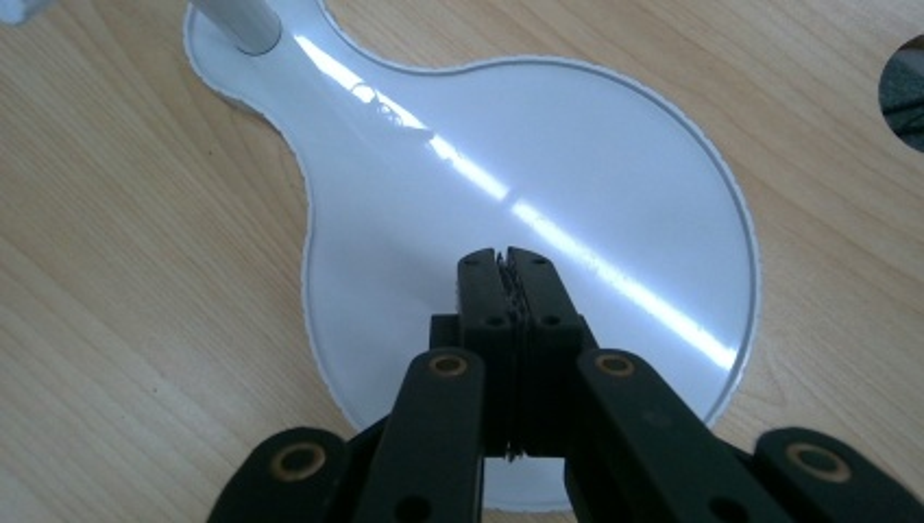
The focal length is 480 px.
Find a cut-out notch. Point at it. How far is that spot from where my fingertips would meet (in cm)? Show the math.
Where the fingertips would meet: pixel (498, 288), depth: about 11.2 cm
Cut-out notch: pixel (901, 88), depth: about 18.2 cm
Forward = object depth - fingertip depth = 18.2 - 11.2 = 7.0 cm
Right of the fingertips: about 16.1 cm
Down from the fingertips: about -7.3 cm
Straight-line distance = sqrt(forward^2 + right^2 + down^2) = sqrt(7.0^2 + 16.1^2 + (-7.3)^2) = 19.0 cm
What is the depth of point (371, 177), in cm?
18.2
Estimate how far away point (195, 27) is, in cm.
18.8
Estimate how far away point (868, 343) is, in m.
0.18
